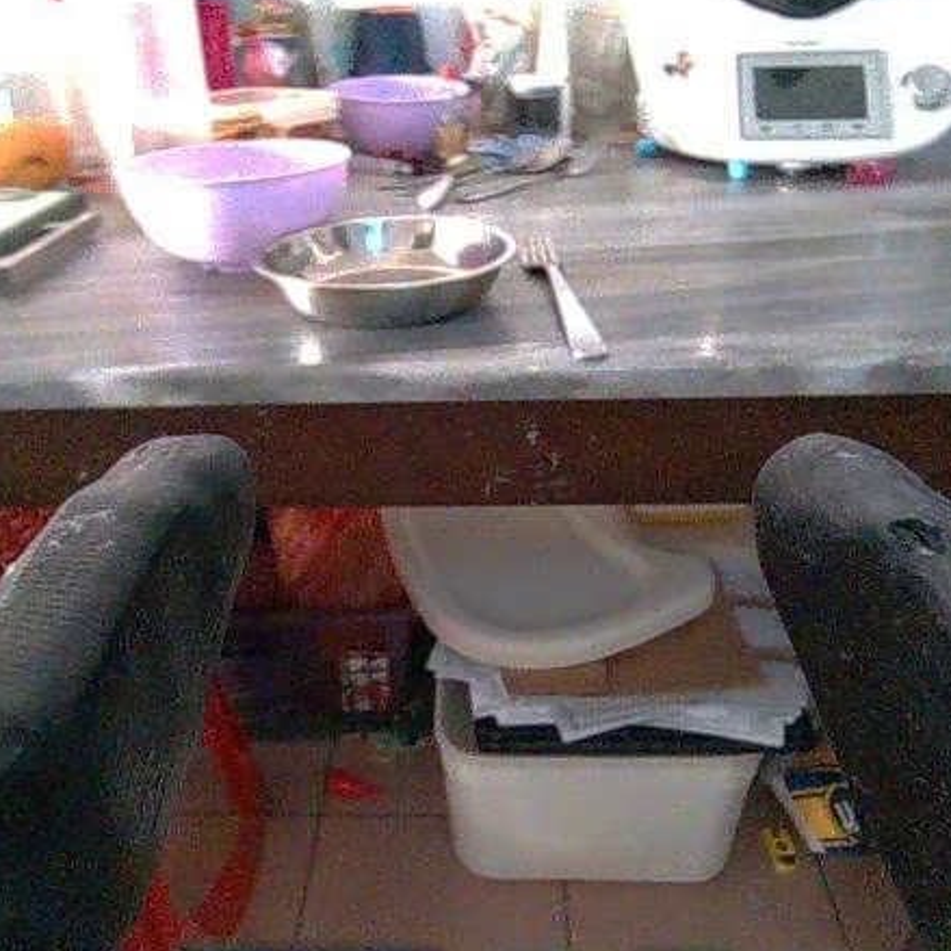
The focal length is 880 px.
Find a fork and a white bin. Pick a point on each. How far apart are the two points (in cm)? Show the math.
Fork: at (540, 256), depth ≈ 56.3 cm
White bin: at (635, 819), depth ≈ 90.6 cm
Offset in the image plane ≈ 52.9 cm
Depth offset = 90.6 - 56.3 = 34.3 cm
Total distance = sqrt(offset in the image plane^2 + depth offset^2) = sqrt(52.9^2 + 34.3^2) = 63.0 cm
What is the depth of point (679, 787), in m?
0.87
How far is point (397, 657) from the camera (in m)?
1.11
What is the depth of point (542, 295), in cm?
50.4
